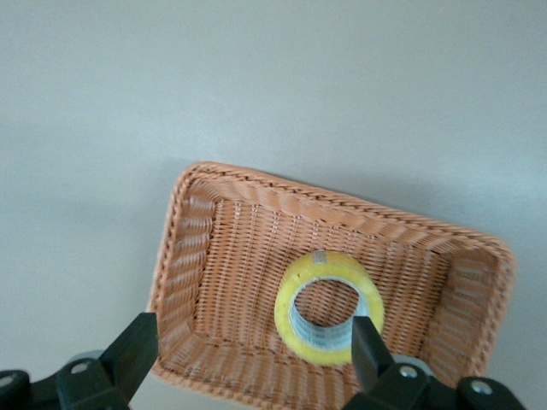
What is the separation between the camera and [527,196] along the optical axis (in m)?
0.37

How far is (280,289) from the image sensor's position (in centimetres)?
34.4

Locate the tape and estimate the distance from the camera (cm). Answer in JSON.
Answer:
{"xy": [325, 264], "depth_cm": 33.5}

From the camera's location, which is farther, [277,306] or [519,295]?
[519,295]

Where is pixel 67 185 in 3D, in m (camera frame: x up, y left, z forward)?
(0.028, 0.254, 0.401)

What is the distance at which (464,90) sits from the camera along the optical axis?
358mm

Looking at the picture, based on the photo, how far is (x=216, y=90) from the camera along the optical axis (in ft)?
1.23

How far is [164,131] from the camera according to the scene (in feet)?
1.26

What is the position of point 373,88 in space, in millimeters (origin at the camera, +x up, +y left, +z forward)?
(133, -108, 364)

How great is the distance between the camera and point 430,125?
36.4cm

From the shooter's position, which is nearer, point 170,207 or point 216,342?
point 170,207

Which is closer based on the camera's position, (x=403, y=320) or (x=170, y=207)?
(x=170, y=207)

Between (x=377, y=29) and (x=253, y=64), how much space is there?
0.14 m

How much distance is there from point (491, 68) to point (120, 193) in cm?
44.2

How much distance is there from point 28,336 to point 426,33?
607 mm

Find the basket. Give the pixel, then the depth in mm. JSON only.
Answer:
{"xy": [184, 257], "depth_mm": 368}

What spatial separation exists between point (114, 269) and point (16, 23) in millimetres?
308

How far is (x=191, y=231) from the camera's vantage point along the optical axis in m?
0.36

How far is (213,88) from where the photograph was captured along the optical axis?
1.231 feet
